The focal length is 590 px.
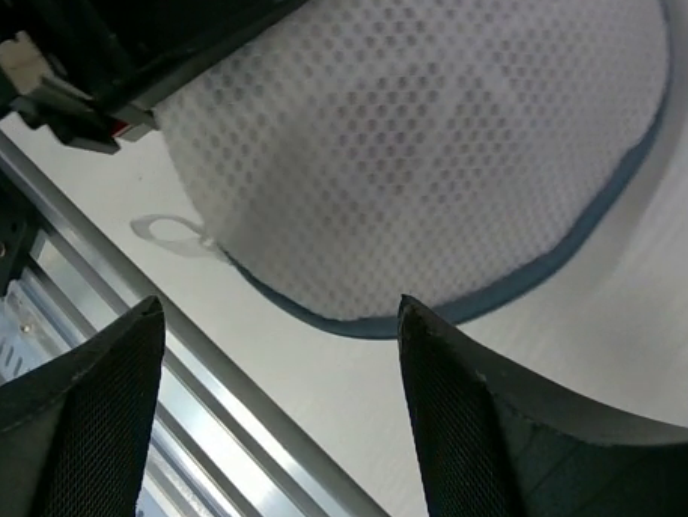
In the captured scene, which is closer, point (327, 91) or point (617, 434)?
point (617, 434)

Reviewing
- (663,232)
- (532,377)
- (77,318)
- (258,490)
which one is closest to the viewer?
(532,377)

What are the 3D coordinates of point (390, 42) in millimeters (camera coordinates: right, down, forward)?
(11, -53, 145)

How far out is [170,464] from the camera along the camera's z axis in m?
0.318

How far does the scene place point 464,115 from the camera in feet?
0.514

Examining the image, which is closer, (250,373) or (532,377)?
(532,377)

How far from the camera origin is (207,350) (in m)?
0.302

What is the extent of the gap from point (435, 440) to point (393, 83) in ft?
0.278

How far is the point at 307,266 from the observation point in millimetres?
164

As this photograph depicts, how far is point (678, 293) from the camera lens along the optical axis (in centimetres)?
20.5

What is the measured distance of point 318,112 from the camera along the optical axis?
14.6cm

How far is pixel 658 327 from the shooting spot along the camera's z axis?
0.684 feet

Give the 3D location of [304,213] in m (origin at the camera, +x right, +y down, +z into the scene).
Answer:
(-0.011, -0.012, 0.157)

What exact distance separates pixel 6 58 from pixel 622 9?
16.2cm

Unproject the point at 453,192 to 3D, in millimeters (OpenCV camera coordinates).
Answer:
(30, -18, 164)

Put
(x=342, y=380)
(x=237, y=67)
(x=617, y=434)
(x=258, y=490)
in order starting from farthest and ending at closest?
(x=258, y=490), (x=342, y=380), (x=237, y=67), (x=617, y=434)

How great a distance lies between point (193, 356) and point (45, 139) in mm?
169

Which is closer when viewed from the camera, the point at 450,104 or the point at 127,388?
the point at 127,388

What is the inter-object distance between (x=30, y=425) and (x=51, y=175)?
1.041 feet

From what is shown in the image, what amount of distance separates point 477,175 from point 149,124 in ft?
0.294

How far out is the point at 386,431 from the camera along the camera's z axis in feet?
0.846

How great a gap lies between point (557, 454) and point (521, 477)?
0.038 ft

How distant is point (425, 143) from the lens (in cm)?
15.6
